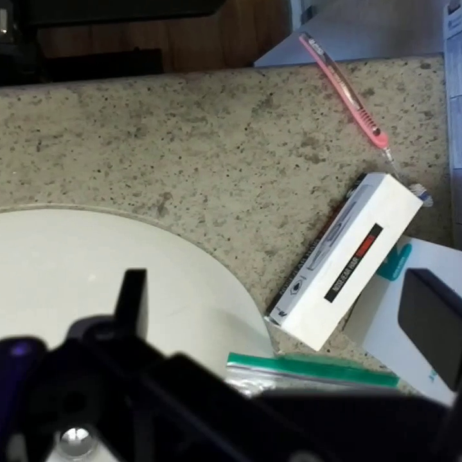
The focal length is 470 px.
- Exceeds 0.073 meters in width: the small white box seen at 344,263? (Y/N)
= N
- The small white box seen at 344,263: how long (m)? Round it. Just the number.
= 0.16
